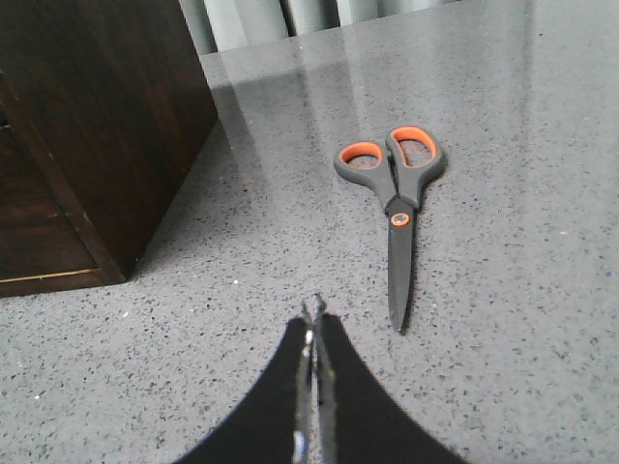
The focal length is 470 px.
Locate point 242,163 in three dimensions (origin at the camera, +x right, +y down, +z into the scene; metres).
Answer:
(-0.061, -0.050, 0.406)

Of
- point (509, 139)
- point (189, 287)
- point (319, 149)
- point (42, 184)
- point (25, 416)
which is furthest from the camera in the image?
point (319, 149)

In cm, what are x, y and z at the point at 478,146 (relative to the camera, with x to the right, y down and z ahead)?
(12.1, -5.5, 34.7)

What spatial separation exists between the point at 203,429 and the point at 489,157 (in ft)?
0.828

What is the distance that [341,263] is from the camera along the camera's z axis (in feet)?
0.909

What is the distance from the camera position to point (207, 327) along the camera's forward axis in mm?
258

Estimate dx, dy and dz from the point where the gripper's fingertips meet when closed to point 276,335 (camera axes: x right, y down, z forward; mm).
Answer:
(-20, 27, 126)

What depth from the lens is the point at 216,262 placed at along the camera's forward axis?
30.2 centimetres

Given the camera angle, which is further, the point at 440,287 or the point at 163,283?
the point at 163,283

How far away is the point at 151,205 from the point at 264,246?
96mm

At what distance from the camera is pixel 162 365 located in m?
0.243

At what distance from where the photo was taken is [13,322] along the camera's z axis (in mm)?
297

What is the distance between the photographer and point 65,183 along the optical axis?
0.840 feet

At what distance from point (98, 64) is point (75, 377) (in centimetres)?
18.5

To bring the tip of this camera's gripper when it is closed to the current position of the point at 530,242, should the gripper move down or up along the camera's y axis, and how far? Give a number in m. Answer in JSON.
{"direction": "up", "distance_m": 0.021}

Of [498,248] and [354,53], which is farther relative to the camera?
[354,53]

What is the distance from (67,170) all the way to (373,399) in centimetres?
23.6

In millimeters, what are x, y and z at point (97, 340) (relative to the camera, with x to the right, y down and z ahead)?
(-121, 67, 268)

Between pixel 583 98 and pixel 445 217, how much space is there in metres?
0.179

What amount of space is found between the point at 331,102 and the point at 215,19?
1.041 ft

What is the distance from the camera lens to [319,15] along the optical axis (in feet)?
2.297

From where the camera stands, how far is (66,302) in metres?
0.301

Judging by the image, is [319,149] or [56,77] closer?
[56,77]

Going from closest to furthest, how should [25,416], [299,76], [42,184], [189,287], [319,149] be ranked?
[25,416], [42,184], [189,287], [319,149], [299,76]

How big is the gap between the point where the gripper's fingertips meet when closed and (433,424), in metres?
0.099

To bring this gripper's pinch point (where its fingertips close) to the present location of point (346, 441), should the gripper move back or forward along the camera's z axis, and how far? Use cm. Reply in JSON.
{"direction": "back", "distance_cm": 5.2}

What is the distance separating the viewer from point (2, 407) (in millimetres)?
244
